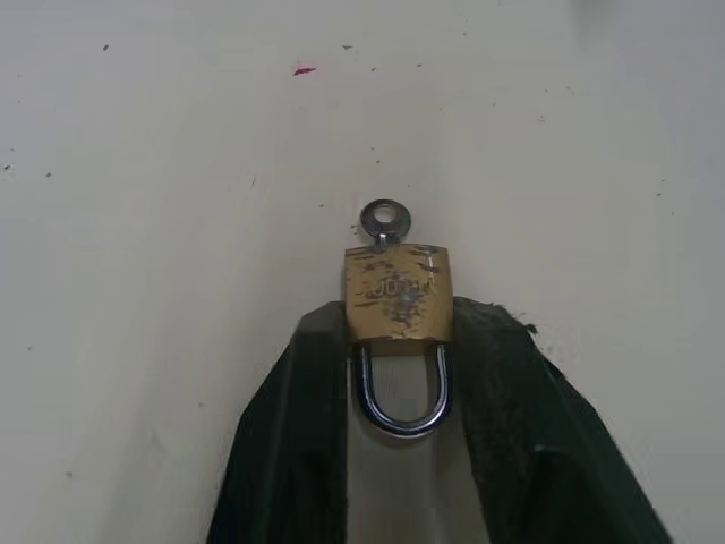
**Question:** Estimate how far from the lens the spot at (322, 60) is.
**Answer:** 14.1cm

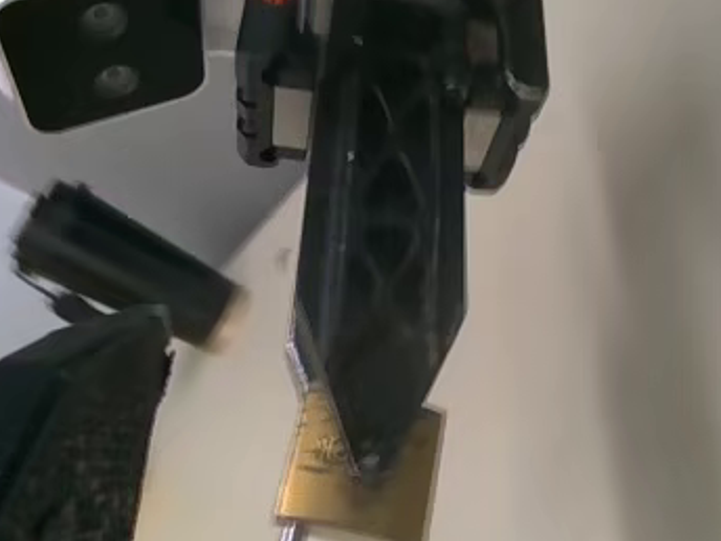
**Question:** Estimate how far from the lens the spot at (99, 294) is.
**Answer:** 61.7cm

